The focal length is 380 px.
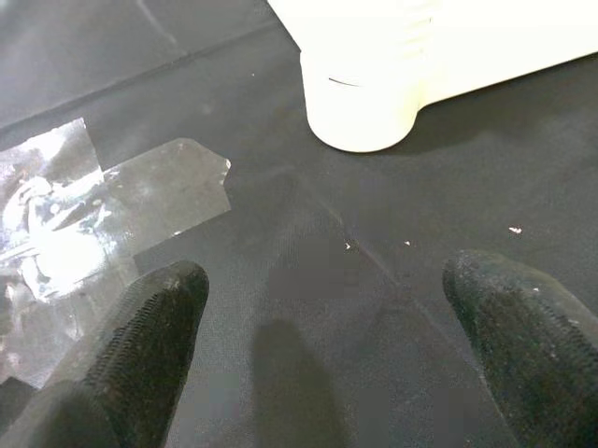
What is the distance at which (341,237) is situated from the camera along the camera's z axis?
0.174 metres

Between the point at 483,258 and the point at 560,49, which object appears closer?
the point at 483,258

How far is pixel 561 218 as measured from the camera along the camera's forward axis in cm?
17.0

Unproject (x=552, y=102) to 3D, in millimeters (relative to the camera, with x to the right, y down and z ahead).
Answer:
(137, -67, 207)

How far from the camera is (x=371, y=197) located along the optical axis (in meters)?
0.184

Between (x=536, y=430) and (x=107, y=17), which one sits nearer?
(x=536, y=430)

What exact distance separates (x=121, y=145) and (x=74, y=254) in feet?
0.247

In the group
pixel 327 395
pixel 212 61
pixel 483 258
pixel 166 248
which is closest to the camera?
pixel 483 258

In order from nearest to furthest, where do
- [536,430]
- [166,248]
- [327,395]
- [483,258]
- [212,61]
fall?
[536,430] → [483,258] → [327,395] → [166,248] → [212,61]

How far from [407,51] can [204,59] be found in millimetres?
165

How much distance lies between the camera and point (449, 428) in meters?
0.128

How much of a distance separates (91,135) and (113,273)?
10.7 centimetres

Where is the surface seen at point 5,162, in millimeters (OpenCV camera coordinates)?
(-179, -38, 228)

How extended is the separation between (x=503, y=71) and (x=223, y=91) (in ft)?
0.535

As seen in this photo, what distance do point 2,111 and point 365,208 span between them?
255 millimetres

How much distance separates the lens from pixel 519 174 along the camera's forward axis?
0.184 m

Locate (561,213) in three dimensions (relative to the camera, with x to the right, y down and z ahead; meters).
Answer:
(0.117, -0.005, 0.171)

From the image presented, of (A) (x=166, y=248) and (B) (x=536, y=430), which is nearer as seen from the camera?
(B) (x=536, y=430)

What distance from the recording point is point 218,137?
0.220m

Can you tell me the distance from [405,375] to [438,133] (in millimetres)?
127

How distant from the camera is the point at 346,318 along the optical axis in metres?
0.153

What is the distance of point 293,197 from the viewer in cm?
19.0

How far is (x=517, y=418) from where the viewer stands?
73 millimetres
